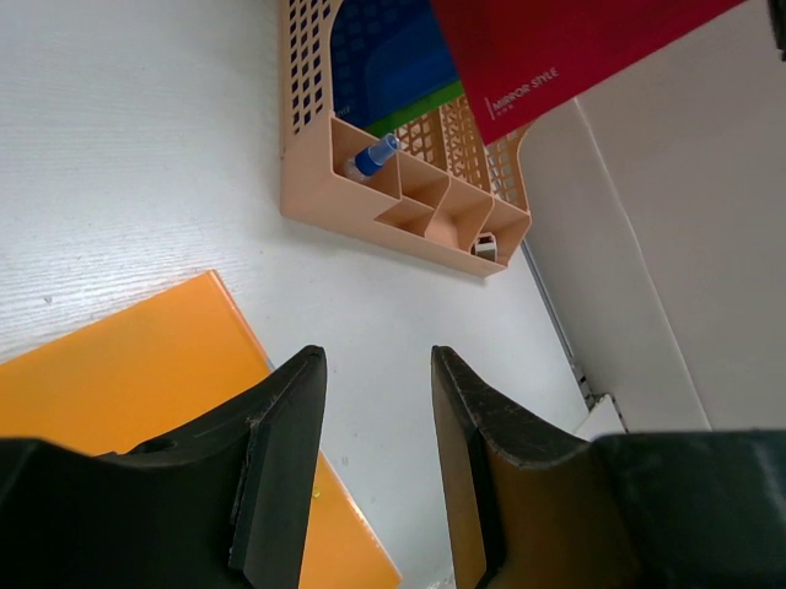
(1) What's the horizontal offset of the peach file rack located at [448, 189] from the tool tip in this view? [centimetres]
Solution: right: 6.5
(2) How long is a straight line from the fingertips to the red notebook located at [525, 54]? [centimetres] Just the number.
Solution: 32.0
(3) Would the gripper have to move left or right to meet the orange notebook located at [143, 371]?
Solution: left
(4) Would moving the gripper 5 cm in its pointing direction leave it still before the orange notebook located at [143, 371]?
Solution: yes
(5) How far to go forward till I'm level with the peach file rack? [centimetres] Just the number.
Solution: 35.2
